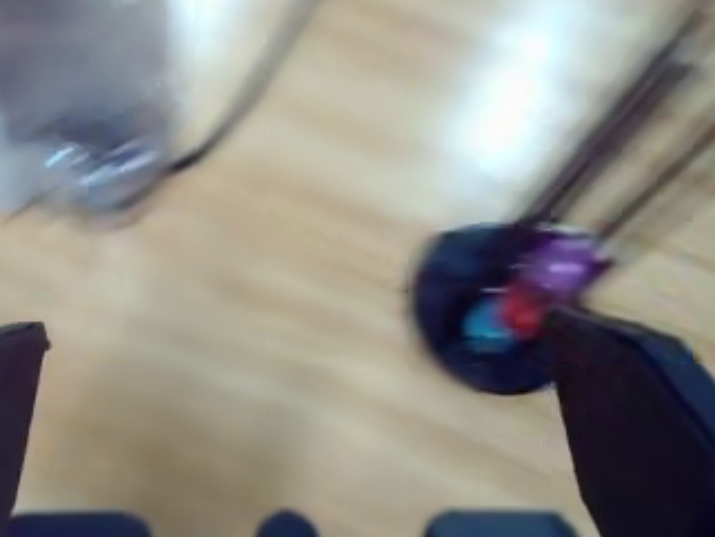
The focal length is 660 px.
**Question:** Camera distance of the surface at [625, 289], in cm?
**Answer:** 43.8 centimetres

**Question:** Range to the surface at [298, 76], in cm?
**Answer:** 46.5 centimetres

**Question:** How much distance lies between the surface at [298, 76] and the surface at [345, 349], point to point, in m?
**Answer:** 0.198 metres

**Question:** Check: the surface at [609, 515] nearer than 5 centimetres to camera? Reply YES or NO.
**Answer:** NO

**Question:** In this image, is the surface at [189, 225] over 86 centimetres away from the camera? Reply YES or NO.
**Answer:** NO

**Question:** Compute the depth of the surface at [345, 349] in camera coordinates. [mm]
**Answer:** 378 millimetres

